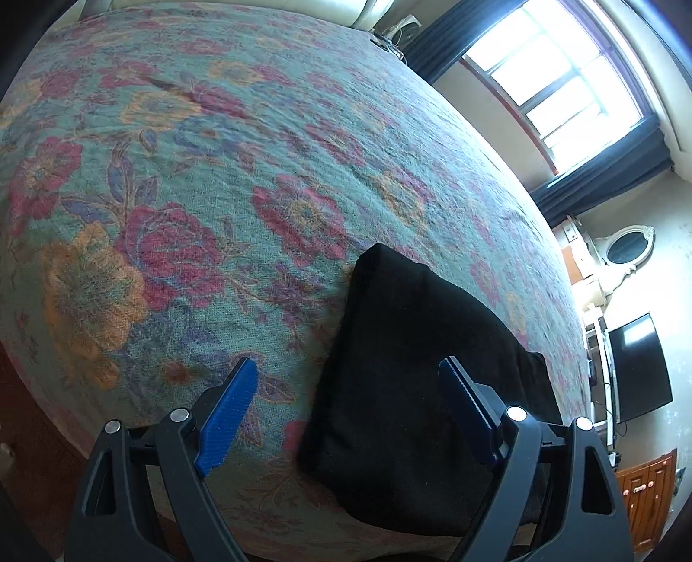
(1) Report the depth value at the bedspread @ (x=216, y=181). I need it in mm. Digits only.
Solution: 136
(2) Report the depth value at the spot at pixel (x=336, y=84). I need it in mm. Digits only.
Solution: 324
(3) Report the depth value at the folded pants @ (x=414, y=381). I need it in mm. Digits only.
Solution: 134
(4) Report the depth value at the spot at pixel (x=435, y=142). I need it in mm. Digits only.
Solution: 457
